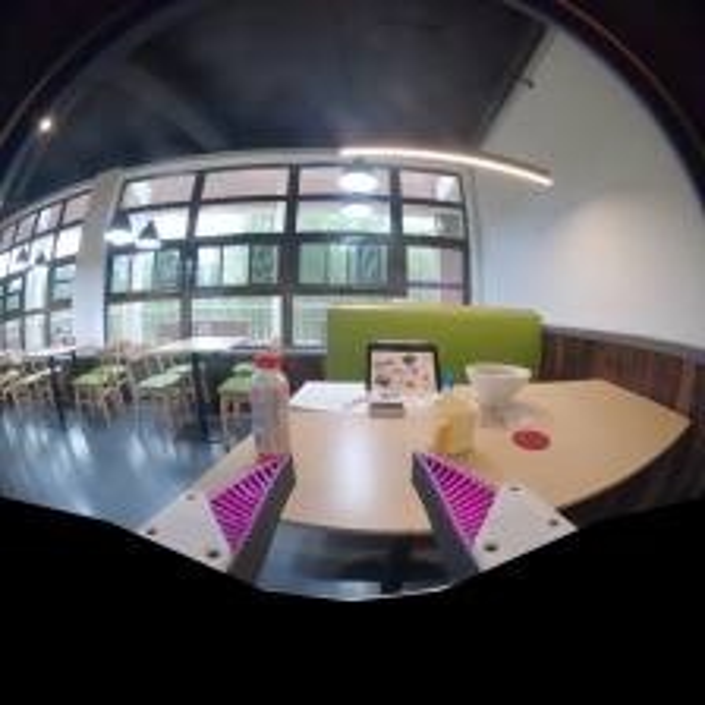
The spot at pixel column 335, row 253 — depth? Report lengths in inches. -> Approximately 118.6 inches.
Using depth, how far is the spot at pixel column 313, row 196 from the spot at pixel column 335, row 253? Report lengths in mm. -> Roughly 764 millimetres in a straight line.
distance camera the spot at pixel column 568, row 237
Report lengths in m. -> Roughly 1.255 metres from the viewpoint.
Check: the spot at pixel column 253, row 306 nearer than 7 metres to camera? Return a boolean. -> True
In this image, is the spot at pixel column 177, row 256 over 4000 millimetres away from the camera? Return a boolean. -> False
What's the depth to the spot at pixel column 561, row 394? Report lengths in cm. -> Depth: 74.0 centimetres.
